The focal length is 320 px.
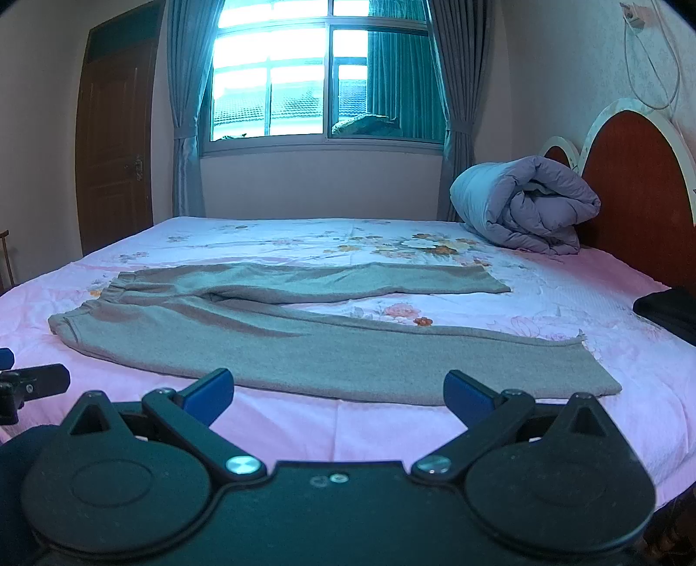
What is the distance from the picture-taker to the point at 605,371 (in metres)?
0.325

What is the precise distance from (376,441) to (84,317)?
513mm

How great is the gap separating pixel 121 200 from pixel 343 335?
226.6 centimetres

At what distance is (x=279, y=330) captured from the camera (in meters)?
0.445

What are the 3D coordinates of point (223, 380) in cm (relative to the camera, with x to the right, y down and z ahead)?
(-4.8, 3.3, 12.2)

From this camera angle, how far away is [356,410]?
301 millimetres

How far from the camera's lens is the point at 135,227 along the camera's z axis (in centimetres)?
193.8

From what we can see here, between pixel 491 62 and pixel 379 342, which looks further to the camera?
pixel 491 62

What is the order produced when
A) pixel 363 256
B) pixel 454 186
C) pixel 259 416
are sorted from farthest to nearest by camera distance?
pixel 454 186 > pixel 363 256 > pixel 259 416

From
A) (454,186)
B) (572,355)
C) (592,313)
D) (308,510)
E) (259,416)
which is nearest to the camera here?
(308,510)

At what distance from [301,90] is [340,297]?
183.5 cm

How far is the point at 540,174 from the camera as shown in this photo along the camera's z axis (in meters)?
0.874

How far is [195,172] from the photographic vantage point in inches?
70.40

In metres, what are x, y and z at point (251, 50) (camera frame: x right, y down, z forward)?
(-0.610, -1.662, 1.656)

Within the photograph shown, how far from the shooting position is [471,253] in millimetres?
902

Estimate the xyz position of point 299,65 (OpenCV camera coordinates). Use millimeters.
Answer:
(-280, -1515, 1718)

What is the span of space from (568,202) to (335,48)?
1740 millimetres

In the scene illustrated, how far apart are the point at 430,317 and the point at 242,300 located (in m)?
0.305

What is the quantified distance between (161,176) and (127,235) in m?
0.523

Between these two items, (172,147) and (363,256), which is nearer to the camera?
(363,256)

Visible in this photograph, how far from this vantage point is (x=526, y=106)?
4.797 feet

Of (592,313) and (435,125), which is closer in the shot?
(592,313)

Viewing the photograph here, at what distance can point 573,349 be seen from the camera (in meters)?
0.389
